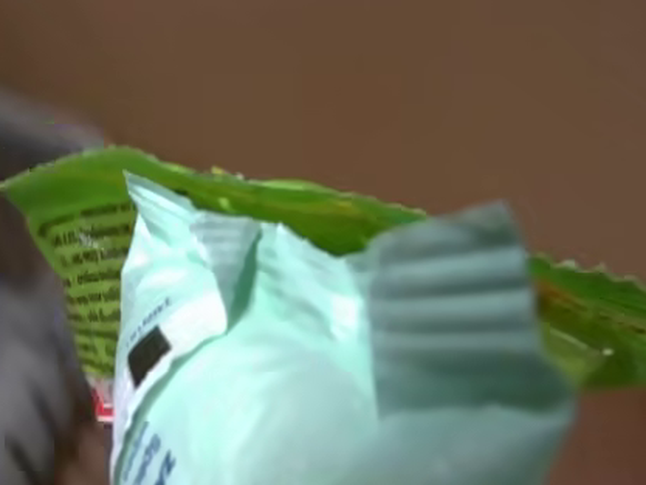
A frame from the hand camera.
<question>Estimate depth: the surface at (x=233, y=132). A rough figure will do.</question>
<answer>45 cm.</answer>
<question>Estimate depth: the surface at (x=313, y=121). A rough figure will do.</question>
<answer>42 cm.</answer>
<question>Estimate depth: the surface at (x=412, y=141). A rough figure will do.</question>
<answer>41 cm.</answer>
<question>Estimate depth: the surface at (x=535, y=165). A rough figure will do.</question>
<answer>40 cm.</answer>
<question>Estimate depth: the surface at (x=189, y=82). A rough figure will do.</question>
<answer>44 cm.</answer>
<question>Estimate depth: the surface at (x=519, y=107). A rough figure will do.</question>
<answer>39 cm.</answer>
